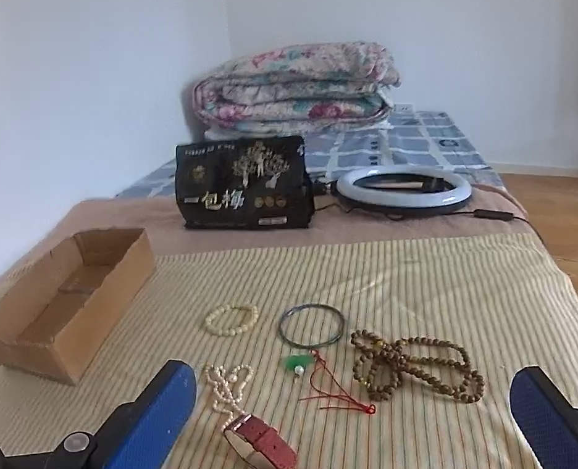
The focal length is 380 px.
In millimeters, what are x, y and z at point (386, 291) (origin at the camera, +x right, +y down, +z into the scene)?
(114, 67, 432)

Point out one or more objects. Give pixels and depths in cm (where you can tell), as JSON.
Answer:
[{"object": "white pearl strand", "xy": [225, 387]}, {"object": "folded quilt", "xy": [297, 87], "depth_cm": 127.2}, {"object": "empty cardboard box", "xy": [68, 302], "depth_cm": 49.1}, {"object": "ring light", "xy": [404, 190]}, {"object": "red strap watch", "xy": [260, 448], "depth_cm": 22.2}, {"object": "cream bead bracelet", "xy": [231, 319]}]

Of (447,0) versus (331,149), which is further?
(447,0)

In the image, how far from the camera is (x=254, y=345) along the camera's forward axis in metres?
0.38

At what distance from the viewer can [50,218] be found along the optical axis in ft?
2.56

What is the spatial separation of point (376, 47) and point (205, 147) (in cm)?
91.1

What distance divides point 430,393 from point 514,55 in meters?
1.73

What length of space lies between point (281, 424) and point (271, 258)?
0.28 m

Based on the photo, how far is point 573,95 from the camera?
4.520ft

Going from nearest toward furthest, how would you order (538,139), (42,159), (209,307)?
(209,307)
(42,159)
(538,139)

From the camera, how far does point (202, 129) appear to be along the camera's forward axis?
4.967ft

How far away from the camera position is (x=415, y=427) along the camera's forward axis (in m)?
0.26

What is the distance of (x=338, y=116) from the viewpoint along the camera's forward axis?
1.29 metres

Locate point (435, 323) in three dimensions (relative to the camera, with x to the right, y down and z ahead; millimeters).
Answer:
(152, 94, 370)

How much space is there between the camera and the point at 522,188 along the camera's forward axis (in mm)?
1480

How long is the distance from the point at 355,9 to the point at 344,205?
50.52 inches

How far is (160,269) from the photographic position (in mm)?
553
